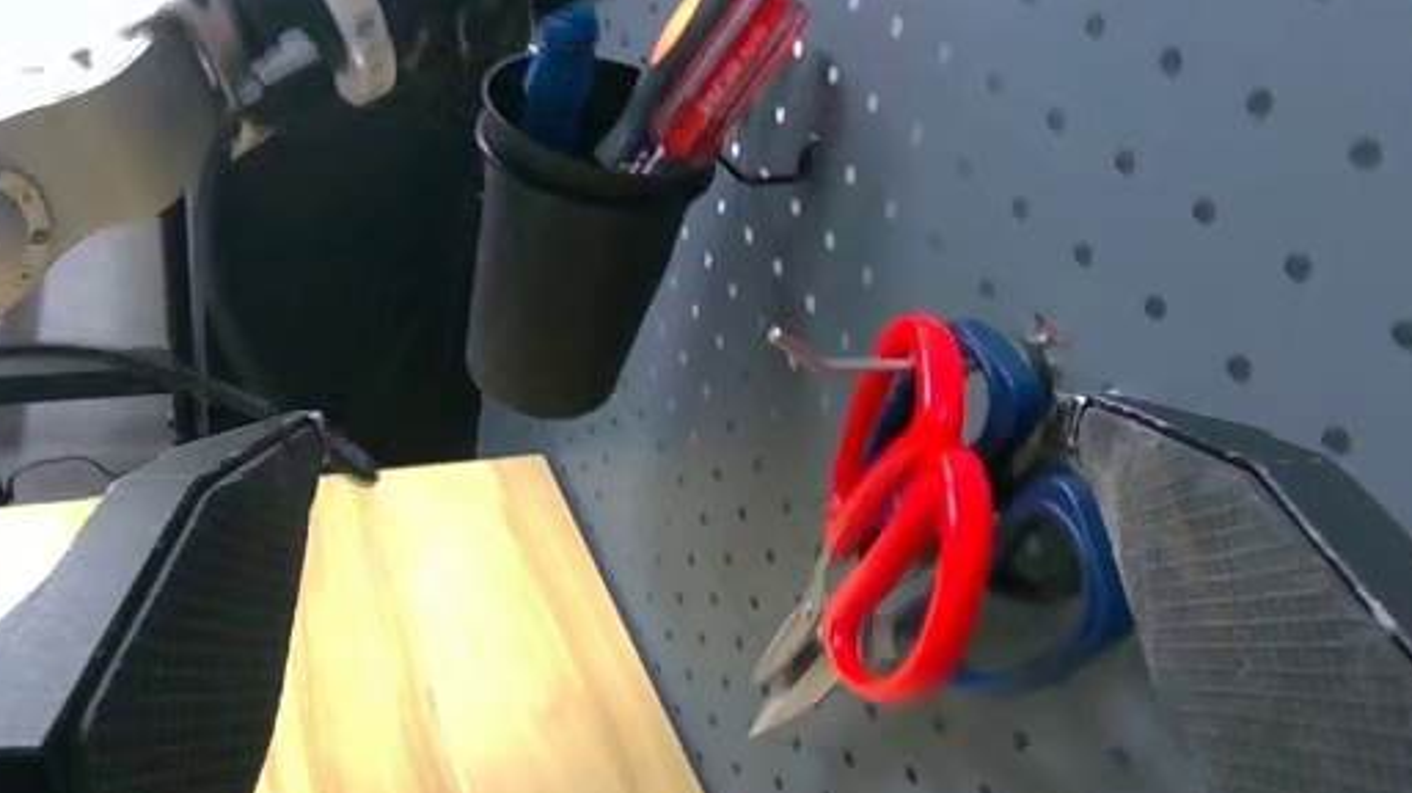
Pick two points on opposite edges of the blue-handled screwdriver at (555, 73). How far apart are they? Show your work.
Real span ≈ 2.2 cm
Endpoints: (528, 68), (596, 81)
Apparent span = √((596 − 528)² + (81 − 68)²) = 69 px
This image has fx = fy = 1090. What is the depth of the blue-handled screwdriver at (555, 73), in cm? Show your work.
Depth = focal length × real span ÷ apparent span = 1090 × 2.2 ÷ 69 = 34.8 cm
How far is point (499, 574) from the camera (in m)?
0.54
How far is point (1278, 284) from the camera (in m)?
0.21
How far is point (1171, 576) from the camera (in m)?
0.09
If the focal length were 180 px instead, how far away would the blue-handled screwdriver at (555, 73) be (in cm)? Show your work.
Depth = focal length × real span ÷ apparent span = 180 × 2.2 ÷ 69 = 5.7 cm
